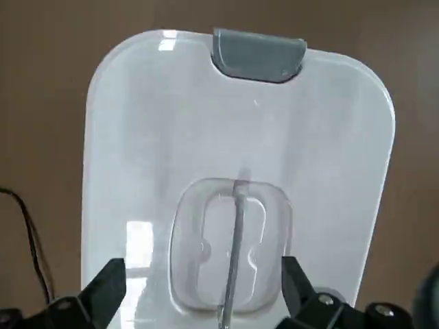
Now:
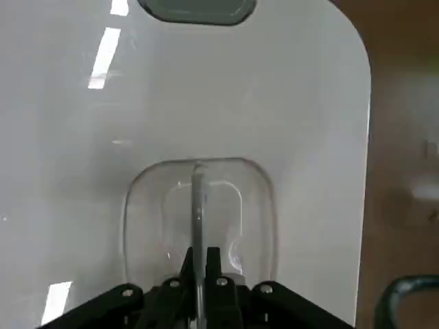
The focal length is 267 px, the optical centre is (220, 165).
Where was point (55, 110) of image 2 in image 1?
out of view
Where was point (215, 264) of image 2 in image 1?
on the gripper
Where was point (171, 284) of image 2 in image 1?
on the gripper
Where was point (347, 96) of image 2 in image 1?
out of view
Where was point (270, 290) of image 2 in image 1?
on the gripper
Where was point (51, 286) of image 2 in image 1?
out of view
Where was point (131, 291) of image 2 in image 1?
on the gripper
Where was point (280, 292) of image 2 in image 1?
on the gripper
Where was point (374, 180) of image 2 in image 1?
out of view
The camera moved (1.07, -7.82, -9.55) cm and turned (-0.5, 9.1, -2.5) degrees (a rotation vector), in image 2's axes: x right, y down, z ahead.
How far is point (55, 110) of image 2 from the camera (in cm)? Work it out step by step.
Match in image 1: out of view, so can't triangulate
Depth ≈ 13.3 cm
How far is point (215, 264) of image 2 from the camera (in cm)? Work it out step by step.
Match in image 1: it moves with the camera, so can't triangulate
Depth ≈ 12.9 cm
